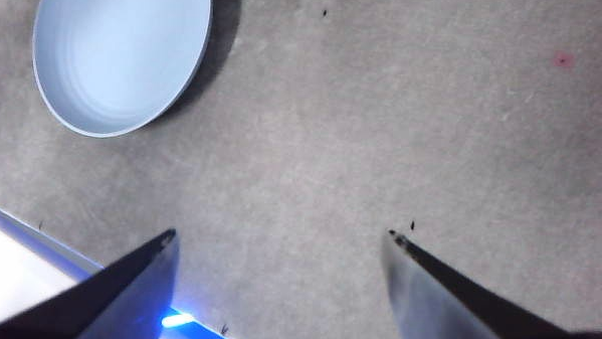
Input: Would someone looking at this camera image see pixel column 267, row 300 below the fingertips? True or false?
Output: True.
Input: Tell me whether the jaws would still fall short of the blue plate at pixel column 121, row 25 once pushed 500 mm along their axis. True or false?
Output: False.
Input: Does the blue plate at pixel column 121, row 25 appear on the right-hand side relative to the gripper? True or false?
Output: False.
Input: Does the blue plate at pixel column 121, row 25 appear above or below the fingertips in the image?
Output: Above.
